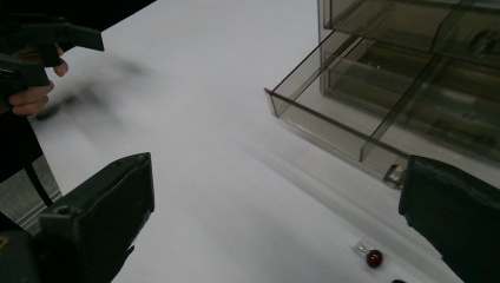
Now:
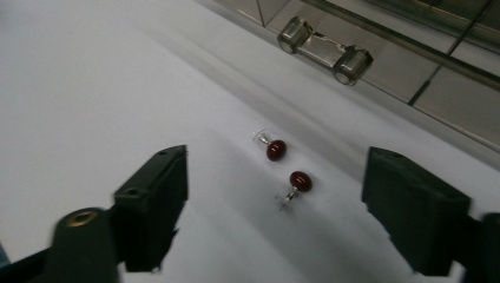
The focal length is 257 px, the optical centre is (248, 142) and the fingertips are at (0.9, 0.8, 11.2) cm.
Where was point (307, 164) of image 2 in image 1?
[401, 272]
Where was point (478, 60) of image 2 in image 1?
out of view
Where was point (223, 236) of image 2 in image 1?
out of view
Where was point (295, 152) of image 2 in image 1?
[389, 261]
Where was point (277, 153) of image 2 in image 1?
[376, 262]
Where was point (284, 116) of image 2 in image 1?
[374, 228]
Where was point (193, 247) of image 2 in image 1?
out of view
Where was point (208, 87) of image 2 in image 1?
[304, 199]
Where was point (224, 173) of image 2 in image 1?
[328, 276]
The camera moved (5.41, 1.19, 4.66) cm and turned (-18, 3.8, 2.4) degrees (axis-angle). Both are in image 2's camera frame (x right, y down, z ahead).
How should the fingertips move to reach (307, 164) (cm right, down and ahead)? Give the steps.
In image 1: (401, 272)
Lens distortion: small
With the camera's turn undone = (401, 272) rotated by (18, -3.8, -2.4) degrees = (369, 174)
Shift in x = 369 - 307 = 62 px
Pixels from centre = 369 - 248 = 121 px
Depth = (focal length * move right - pixels from centre * move ahead) / shift = (257 * 5.41 - 121 * 4.66) / 62 = (1390.37 - 563.86) / 62 = 826.51 / 62 = 13.3 cm
Right of the camera = (x - centre x) * depth / focal length = (307 - 248) * 13.3 / 257 = 3.1 cm
Down from the camera = (y - centre y) * depth / focal length = (164 - 142) * 13.3 / 257 = 1.1 cm
From the fingertips = (right, down, depth) - fingertips = (3.1, 1.1, 13.3) - (0.9, 0.8, 11.2) = (2.2, 0.3, 2.1) cm
Between the fingers? no
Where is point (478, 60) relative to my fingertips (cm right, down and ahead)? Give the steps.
In image 1: out of view, so can't triangulate
Depth by eye: about 12.6 cm
Right of the camera = (x - centre x) * depth / focal length = (478 - 248) * 12.6 / 257 = 11.3 cm
Down from the camera = (y - centre y) * depth / focal length = (60 - 142) * 12.6 / 257 = -4.0 cm
From the fingertips = (right, down, depth) - fingertips = (11.3, -4.0, 12.6) - (0.9, 0.8, 11.2) = (10.4, -4.8, 1.4) cm
Between the fingers? no
